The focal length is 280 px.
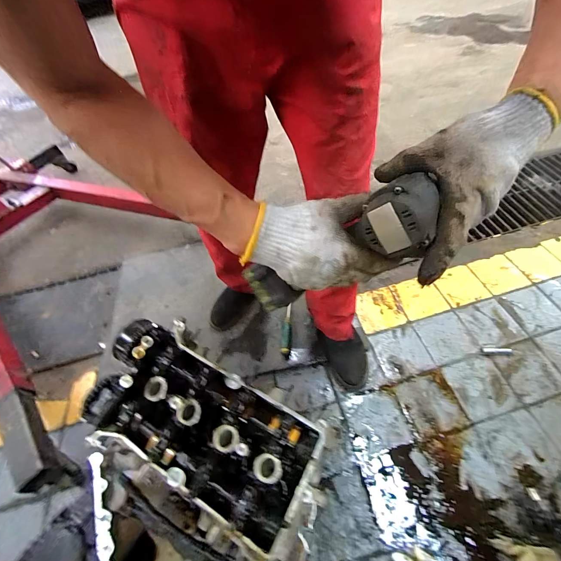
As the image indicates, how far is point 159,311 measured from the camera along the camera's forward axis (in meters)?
1.030

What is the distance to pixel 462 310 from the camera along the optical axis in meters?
0.891

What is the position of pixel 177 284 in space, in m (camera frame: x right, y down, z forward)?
(-0.394, 0.015, 1.096)

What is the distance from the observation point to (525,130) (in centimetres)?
23.4

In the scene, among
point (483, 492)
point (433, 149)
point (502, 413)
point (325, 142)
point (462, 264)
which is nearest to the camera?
point (433, 149)

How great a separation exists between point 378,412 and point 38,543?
2.413ft

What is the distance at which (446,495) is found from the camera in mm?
635

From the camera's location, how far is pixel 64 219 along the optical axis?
4.702 feet

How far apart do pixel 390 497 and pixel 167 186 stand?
0.791 meters

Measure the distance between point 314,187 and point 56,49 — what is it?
391mm

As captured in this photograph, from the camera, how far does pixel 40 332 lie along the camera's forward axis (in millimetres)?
1058

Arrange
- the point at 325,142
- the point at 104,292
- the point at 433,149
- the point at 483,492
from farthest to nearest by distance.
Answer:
the point at 104,292, the point at 483,492, the point at 325,142, the point at 433,149

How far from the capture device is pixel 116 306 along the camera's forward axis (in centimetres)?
106.7

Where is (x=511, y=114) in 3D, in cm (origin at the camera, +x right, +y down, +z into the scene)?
(20.4, -14.5, 23.3)

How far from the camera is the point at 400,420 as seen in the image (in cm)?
73.4

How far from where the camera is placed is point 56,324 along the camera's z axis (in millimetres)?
1066

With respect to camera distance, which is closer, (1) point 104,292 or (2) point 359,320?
(2) point 359,320

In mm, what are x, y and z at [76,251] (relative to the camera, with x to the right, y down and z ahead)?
(-921, -136, 1305)

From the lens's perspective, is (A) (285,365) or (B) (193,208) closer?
(B) (193,208)

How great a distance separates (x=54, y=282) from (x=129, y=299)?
0.401m

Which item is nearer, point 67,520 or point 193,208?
point 193,208

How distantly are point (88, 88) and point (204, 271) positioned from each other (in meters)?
0.874

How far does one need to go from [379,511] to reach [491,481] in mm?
270
